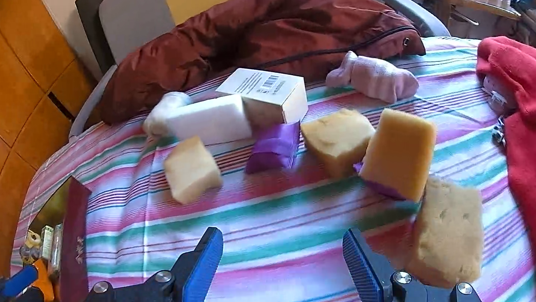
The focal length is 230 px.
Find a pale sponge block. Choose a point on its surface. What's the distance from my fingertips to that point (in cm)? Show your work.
Where the fingertips would meet: pixel (284, 233), depth ~ 12.9 cm
Pale sponge block: pixel (338, 137), depth ~ 20.6 cm
Forward = object depth - fingertip depth = 20.6 - 12.9 = 7.7 cm
Right of the fingertips ~ 5.0 cm
Down from the fingertips ~ -6.7 cm
Straight-line distance = sqrt(forward**2 + right**2 + down**2) = sqrt(7.7**2 + 5.0**2 + (-6.7)**2) = 11.4 cm
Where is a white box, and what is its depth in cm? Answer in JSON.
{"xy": [274, 98], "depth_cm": 22.6}
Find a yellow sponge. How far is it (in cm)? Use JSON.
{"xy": [399, 152], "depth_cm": 13.8}
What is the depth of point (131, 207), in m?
0.252
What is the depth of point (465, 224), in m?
0.127
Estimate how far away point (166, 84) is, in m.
0.320
